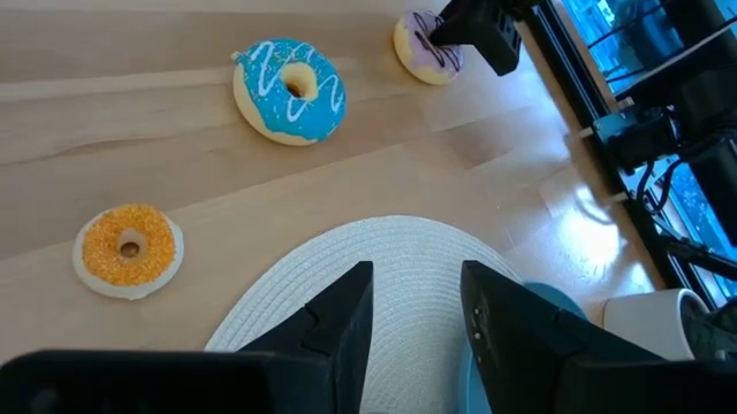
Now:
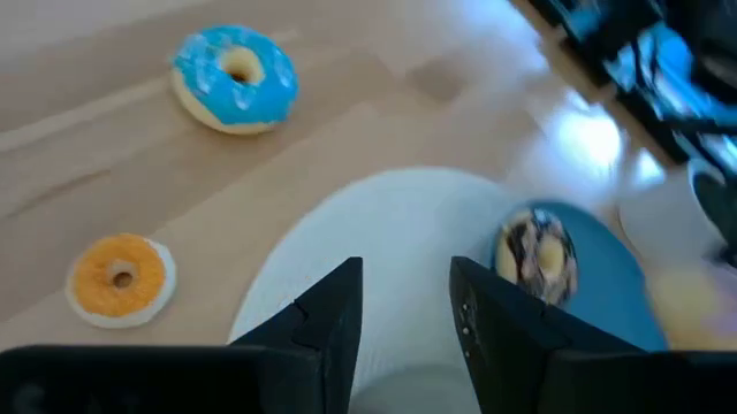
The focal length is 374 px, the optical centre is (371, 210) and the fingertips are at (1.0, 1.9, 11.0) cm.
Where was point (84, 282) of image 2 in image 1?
[94, 242]
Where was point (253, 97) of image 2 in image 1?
[302, 112]
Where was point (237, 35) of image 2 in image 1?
[304, 52]
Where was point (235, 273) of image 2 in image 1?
[237, 273]
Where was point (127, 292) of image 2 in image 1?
[132, 264]
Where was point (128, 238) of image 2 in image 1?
[147, 210]
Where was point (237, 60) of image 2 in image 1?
[297, 74]
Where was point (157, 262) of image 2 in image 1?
[168, 242]
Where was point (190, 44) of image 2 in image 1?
[258, 47]
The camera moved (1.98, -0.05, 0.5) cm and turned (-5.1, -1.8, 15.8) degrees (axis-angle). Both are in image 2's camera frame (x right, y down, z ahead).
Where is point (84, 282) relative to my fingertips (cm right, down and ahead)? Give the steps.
Match in image 1: (94, 242)
Lens distortion: small
With the camera's turn undone = (94, 242) rotated by (5.1, 1.8, -15.8) degrees = (129, 279)
Shift in x = 129 − 84 = 45 px
Pixels from centre = 129 − 371 = -242 px
Depth = (focal length × move right − pixels from centre × move ahead) / shift = (374 × 1.98 − (-242) × 0.5) / 45 = (740.52 − (-121)) / 45 = 861.52 / 45 = 19.1 cm
Right of the camera ≈ -14.9 cm
Down from the camera ≈ 3.7 cm
Offset = (right, down, depth) − fingertips = (-14.9, 3.7, 19.1) − (1.0, 1.9, 11.0) = (-15.9, 1.8, 8.1) cm
If I closed now, would that point be between the fingertips? no
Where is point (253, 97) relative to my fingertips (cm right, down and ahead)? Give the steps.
Match in image 1: (302, 112)
Lens distortion: small
With the camera's turn undone = (302, 112) rotated by (5.1, 1.8, -15.8) degrees = (283, 98)
Shift in x = 283 − 253 = 30 px
Pixels from centre = 283 − 371 = -88 px
Depth = (focal length × move right − pixels from centre × move ahead) / shift = (374 × 1.98 − (-88) × 0.5) / 30 = (740.52 − (-44)) / 30 = 784.52 / 30 = 26.2 cm
Right of the camera = (x − centre x) × depth / focal length = (253 − 371) × 26.2 / 374 = -8.3 cm
Down from the camera = (y − centre y) × depth / focal length = (97 − 210) × 26.2 / 374 = -7.9 cm
Offset = (right, down, depth) − fingertips = (-8.3, -7.9, 26.2) − (1.0, 1.9, 11.0) = (-9.3, -9.8, 15.2) cm
If I closed now, would that point be between the fingertips? no
